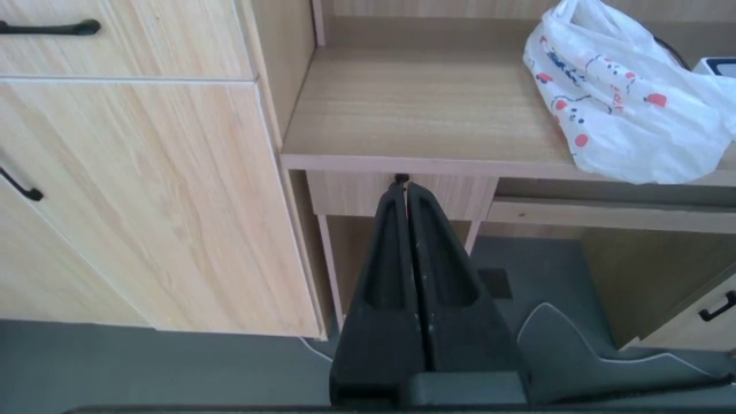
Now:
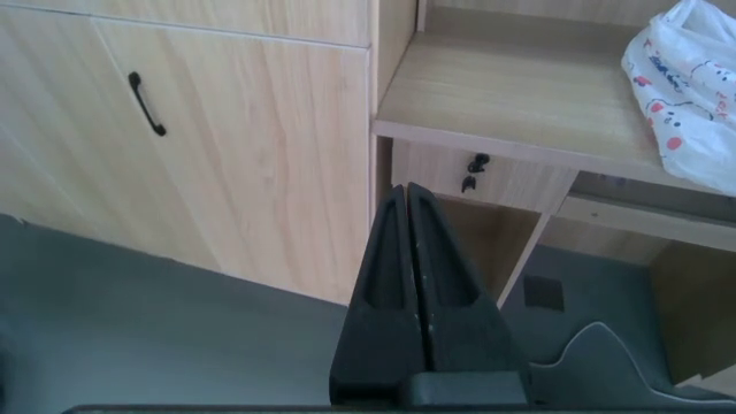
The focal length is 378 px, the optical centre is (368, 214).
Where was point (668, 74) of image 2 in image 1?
[566, 69]
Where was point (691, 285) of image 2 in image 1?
[618, 254]
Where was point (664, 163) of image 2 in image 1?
[575, 161]
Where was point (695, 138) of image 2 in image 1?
[599, 133]
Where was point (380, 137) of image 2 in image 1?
[291, 171]
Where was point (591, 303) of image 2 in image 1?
[535, 285]
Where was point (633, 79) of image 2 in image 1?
[535, 76]
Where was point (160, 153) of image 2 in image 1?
[42, 218]
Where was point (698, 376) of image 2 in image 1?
[637, 338]
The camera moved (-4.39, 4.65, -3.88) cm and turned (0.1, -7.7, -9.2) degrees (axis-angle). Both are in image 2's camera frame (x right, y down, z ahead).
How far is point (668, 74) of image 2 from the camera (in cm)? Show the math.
Match in image 1: (566, 69)
Lens distortion: small
Corrected for the turn = (566, 69) rotated by (-0.1, 7.7, 9.2) degrees = (659, 98)
Disparity in y = 98 - 74 = 24 px
Pixels from centre = 98 - 214 = -116 px
Depth = (focal length * move down - pixels from centre * move ahead) / disparity = (378 * 4.65 - (-116) * (-3.88)) / 24 = (1757.7 - 450.08) / 24 = 1307.62 / 24 = 54.5 cm
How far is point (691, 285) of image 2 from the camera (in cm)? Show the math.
Match in image 1: (618, 254)
Lens distortion: small
Corrected for the turn = (618, 254) rotated by (-0.1, 7.7, 9.2) degrees = (687, 307)
Disparity in y = 307 - 285 = 22 px
Pixels from centre = 307 - 214 = 93 px
Depth = (focal length * move down - pixels from centre * move ahead) / disparity = (378 * 4.65 - 93 * (-3.88)) / 22 = (1757.7 - (-360.84)) / 22 = 2118.54 / 22 = 96.3 cm
